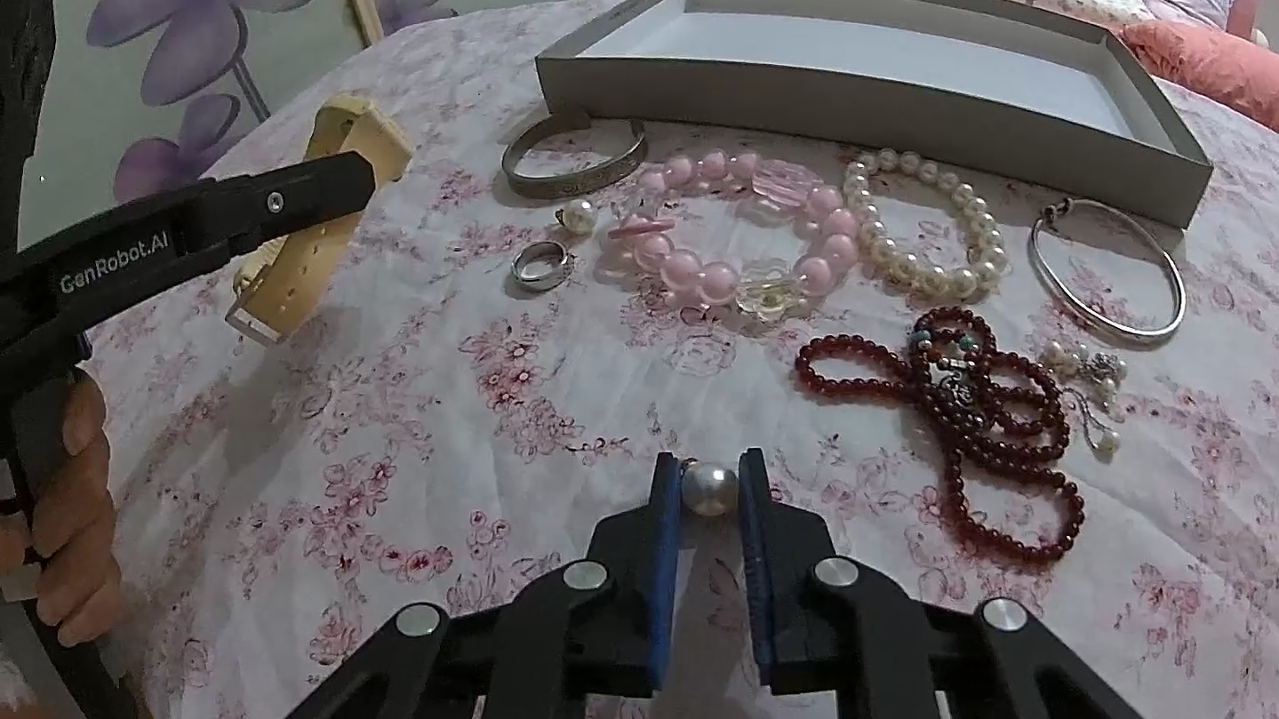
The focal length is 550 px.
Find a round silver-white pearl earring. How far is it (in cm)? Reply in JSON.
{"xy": [707, 490], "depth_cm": 12.2}
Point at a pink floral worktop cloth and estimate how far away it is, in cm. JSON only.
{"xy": [356, 465], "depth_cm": 13.8}
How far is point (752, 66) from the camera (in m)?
0.207
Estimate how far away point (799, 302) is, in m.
0.163
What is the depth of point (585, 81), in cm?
24.2
